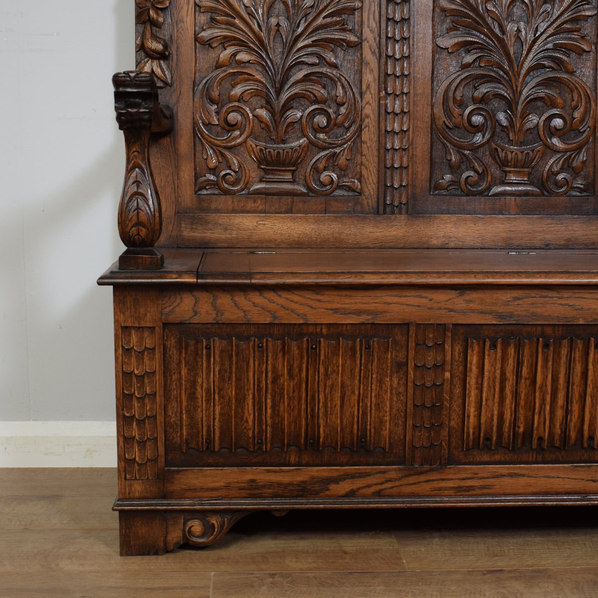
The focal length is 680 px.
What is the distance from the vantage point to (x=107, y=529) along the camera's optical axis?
5.62ft

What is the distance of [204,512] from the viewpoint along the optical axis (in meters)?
1.58

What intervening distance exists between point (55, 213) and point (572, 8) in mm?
1613

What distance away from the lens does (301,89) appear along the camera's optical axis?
1.90 metres

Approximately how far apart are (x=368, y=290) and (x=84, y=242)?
99 centimetres

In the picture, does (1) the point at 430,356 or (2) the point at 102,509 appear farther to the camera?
(2) the point at 102,509

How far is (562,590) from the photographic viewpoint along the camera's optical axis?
56.9 inches

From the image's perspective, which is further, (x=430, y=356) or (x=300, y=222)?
(x=300, y=222)

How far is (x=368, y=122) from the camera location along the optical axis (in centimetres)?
192

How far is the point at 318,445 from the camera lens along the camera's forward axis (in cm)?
157

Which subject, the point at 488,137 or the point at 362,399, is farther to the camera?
the point at 488,137

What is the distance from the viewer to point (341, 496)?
159 centimetres

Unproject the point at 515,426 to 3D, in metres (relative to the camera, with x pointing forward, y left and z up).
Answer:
(1.58, -0.51, -0.30)

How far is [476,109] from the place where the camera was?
193 centimetres

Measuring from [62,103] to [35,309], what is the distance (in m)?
0.62

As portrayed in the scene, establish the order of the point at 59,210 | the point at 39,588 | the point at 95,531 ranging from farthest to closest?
the point at 59,210, the point at 95,531, the point at 39,588

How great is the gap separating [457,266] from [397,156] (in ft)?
1.59

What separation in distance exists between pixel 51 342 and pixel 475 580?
1.39m

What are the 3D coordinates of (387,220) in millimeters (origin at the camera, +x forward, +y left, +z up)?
(1920, -251, 222)

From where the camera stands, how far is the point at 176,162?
6.19 feet

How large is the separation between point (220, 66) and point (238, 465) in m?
1.08

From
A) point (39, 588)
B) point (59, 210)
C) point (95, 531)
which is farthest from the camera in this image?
point (59, 210)

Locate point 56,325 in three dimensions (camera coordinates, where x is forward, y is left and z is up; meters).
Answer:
(2.09, 0.75, -0.08)
